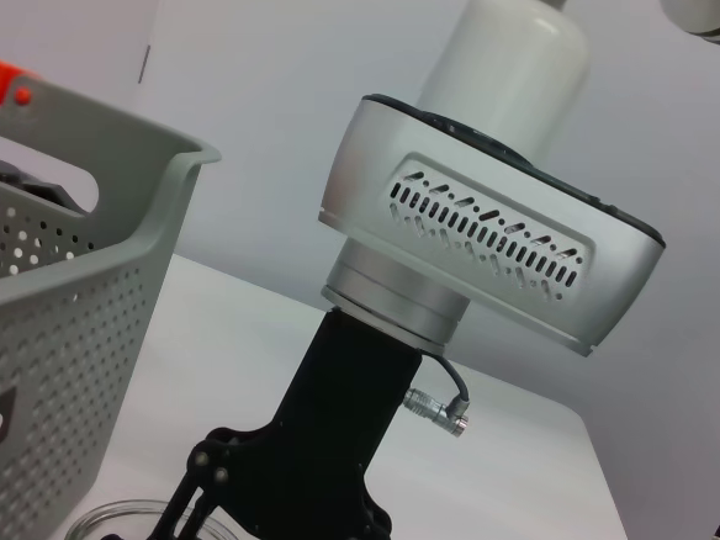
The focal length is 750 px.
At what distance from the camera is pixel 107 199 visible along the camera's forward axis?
397 millimetres

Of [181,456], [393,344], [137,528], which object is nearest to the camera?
[393,344]

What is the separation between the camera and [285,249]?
0.873 metres

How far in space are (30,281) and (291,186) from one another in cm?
63.5

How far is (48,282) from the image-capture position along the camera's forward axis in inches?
9.27

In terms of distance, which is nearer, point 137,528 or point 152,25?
point 137,528

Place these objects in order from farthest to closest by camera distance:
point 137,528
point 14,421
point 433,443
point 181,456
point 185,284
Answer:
point 185,284
point 433,443
point 181,456
point 137,528
point 14,421

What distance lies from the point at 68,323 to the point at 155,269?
0.243 ft

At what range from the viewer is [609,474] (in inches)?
33.92

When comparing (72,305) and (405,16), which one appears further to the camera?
(405,16)

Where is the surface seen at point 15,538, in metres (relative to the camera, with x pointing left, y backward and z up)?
(0.136, -0.297, -0.106)

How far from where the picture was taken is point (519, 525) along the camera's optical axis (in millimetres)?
526

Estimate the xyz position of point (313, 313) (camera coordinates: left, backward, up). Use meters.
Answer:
(0.050, -0.804, -0.047)

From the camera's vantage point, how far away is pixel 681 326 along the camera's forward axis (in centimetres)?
81.6

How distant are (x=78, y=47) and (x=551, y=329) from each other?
0.689m

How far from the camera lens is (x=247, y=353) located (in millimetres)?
639

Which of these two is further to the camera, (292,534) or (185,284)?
(185,284)

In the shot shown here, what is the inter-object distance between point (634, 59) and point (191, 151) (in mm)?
568

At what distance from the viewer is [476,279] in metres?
0.274

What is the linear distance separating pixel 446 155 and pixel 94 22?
64.8cm

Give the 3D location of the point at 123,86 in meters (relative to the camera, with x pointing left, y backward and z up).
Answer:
(0.262, -0.835, 0.203)

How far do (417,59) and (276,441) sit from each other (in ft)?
1.962

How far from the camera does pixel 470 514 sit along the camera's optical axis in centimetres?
51.4
